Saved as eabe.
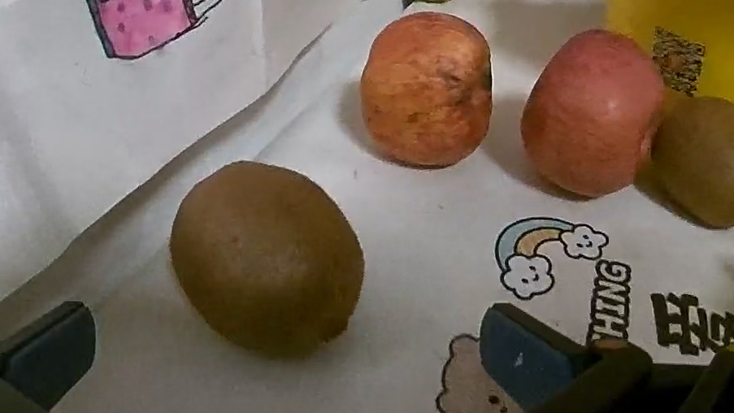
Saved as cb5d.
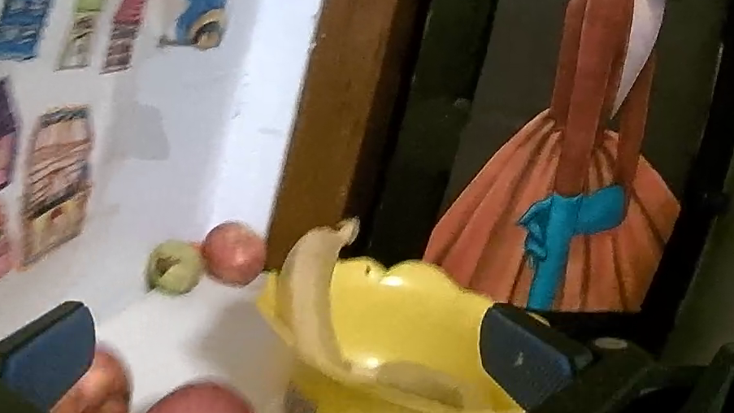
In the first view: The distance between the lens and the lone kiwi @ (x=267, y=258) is 16 cm.
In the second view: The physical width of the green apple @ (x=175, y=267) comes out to 6 cm.
